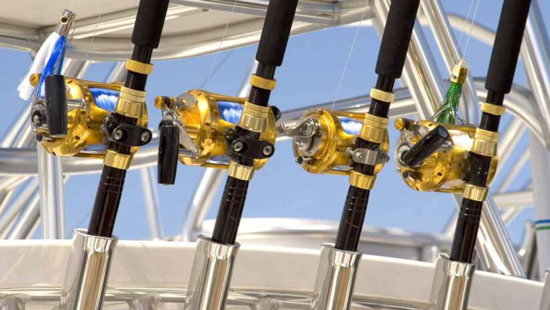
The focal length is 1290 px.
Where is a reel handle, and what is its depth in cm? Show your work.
Pixel: (167, 153)
Opposite edges: (166, 185), (169, 120)
Apparent span = √((169 - 166)² + (185 - 120)²) = 65 px
Real span ≈ 8.9 cm
Distance from the camera = focal length · real span / apparent span = 1290 · 8.9 / 65 = 176.6 cm
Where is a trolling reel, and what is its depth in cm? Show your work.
Pixel: (207, 132)
Opposite edges: (160, 133), (275, 131)
Apparent span = √((275 - 160)² + (133 - 131)²) = 115 px
Real span ≈ 16.6 cm
Distance from the camera = focal length · real span / apparent span = 1290 · 16.6 / 115 = 186.2 cm
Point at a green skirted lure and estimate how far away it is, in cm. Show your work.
Pixel: (453, 96)
Opposite edges: (445, 123), (463, 59)
Apparent span = √((463 - 445)² + (123 - 59)²) = 66 px
Real span ≈ 10.7 cm
Distance from the camera = focal length · real span / apparent span = 1290 · 10.7 / 66 = 209.1 cm
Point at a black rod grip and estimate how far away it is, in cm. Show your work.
Pixel: (107, 202)
Opposite edges: (98, 235), (115, 168)
Apparent span = √((115 - 98)² + (235 - 168)²) = 69 px
Real span ≈ 9.5 cm
Distance from the camera = focal length · real span / apparent span = 1290 · 9.5 / 69 = 177.6 cm
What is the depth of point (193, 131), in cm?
186.4
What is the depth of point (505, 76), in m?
1.938
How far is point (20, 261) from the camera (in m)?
1.940
